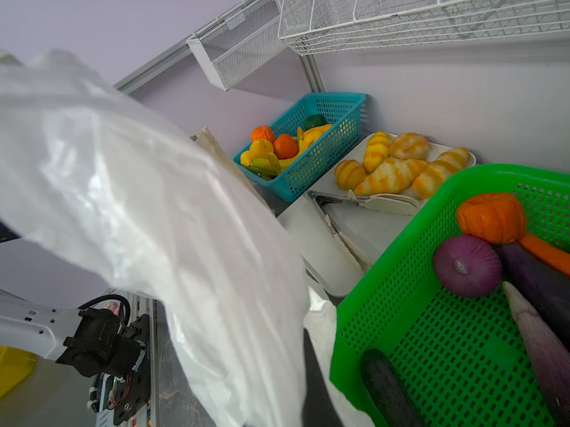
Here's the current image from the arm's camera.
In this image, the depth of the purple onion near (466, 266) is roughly 292 mm.
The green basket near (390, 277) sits 312 mm from the camera.
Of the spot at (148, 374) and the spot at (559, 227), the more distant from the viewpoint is the spot at (148, 374).
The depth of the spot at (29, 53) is 481 mm.
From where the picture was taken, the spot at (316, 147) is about 576 mm away.
